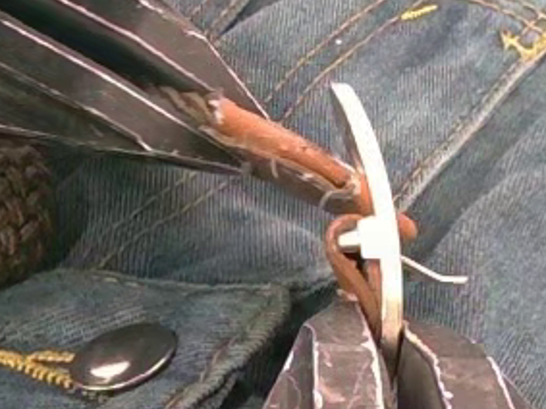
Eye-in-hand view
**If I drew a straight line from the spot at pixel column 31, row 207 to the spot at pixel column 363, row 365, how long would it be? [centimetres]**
9.2

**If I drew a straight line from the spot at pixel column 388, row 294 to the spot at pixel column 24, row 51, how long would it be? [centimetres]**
6.5

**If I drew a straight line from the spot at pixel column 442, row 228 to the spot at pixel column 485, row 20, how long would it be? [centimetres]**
6.1

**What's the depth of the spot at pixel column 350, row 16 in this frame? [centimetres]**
18.5

